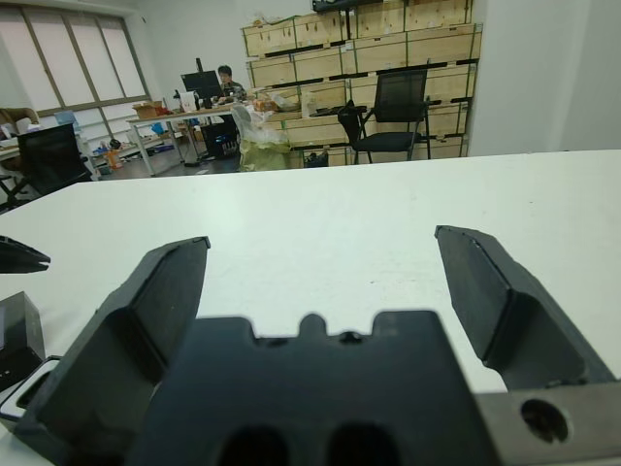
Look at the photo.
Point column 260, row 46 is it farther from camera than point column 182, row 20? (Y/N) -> N
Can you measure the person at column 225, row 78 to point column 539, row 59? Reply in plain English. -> The Euclidean distance from the person at column 225, row 78 to point column 539, row 59 measures 3.25 m.
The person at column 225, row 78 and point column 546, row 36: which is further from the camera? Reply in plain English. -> From the camera's viewpoint, the farther of the person at column 225, row 78 and point column 546, row 36 is the person at column 225, row 78.
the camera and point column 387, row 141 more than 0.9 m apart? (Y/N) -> Y
